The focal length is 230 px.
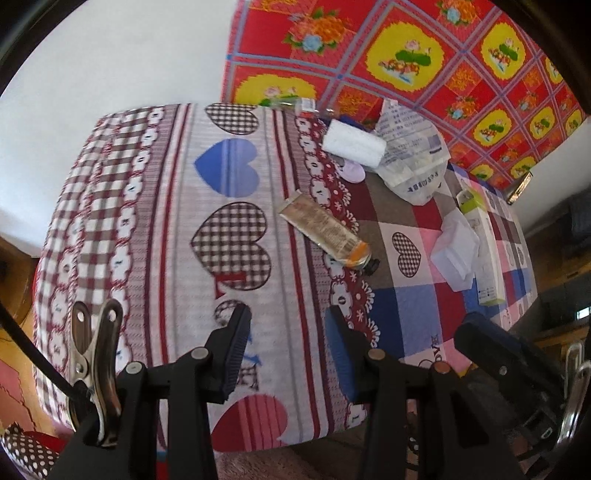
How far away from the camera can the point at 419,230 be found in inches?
10.35

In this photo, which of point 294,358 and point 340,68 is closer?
point 294,358

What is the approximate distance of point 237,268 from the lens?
179mm

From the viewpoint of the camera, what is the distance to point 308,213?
21.3 cm

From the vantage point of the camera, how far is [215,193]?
7.64 inches

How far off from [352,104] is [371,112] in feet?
0.126

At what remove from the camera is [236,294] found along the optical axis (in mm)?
172

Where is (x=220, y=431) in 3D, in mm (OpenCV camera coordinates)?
(-52, 142, 131)

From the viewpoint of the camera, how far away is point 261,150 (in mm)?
227

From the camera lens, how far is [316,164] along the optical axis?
0.801 feet

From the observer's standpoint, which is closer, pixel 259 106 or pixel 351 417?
pixel 351 417

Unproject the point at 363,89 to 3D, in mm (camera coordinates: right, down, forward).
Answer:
(107, -227, 250)

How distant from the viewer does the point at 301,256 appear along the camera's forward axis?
20.1cm

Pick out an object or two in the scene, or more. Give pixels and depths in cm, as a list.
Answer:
- desk (229,229): 18.7 cm

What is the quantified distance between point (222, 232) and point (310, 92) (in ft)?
0.739

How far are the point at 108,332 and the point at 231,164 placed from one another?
187 millimetres

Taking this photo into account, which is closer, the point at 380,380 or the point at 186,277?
the point at 380,380

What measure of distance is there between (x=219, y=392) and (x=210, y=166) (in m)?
0.196
